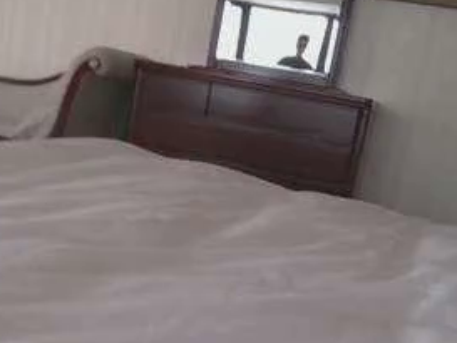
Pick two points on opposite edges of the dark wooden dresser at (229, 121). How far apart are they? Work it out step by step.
Real size: about 113.1 cm
Edges: (134, 101), (362, 149)
Size in the image = sqrt((362 - 134)^2 + (149 - 101)^2) = 233 px
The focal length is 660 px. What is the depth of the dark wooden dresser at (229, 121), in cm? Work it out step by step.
Depth = focal length * real size / size in the image = 660 * 113.1 / 233 = 320.4 cm
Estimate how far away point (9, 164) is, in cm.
115.7
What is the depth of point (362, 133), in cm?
296.8
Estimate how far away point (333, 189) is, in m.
3.03
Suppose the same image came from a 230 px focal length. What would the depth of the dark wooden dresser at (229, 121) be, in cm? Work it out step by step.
Depth = focal length * real size / size in the image = 230 * 113.1 / 233 = 111.6 cm
